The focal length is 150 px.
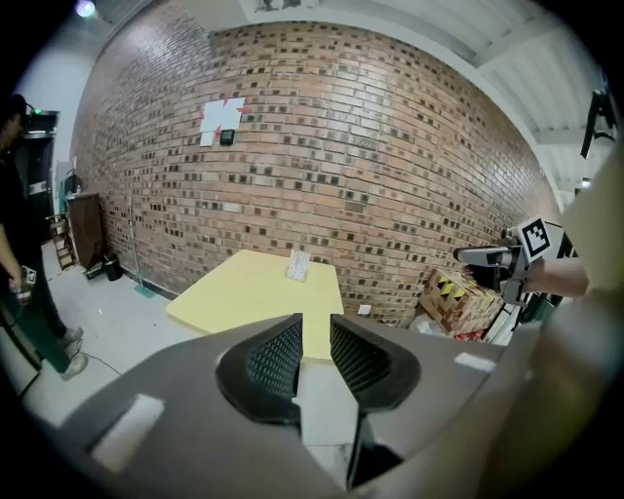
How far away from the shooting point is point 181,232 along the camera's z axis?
0.882 meters

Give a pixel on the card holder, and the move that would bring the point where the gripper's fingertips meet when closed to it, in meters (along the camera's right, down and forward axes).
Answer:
(298,265), offset (-0.077, 0.037, 0.570)

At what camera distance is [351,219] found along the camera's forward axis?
83.7cm

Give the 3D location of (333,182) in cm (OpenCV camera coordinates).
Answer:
(11.3, -35.3, 77.1)

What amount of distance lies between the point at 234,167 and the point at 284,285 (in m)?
0.731

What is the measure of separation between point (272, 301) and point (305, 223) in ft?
1.604

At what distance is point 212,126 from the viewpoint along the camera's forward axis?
64.5cm

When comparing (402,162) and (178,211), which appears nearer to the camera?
(402,162)

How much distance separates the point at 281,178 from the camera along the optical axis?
2.520ft

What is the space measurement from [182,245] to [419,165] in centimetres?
173.6

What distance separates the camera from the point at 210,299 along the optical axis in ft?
1.448

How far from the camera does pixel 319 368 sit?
338 mm

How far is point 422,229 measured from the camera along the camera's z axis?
2.755 feet

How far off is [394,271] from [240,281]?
3.124 ft

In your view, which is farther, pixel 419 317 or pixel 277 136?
pixel 419 317

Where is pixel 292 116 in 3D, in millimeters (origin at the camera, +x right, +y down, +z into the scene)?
(-118, -716, 646)

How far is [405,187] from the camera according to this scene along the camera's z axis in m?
0.761
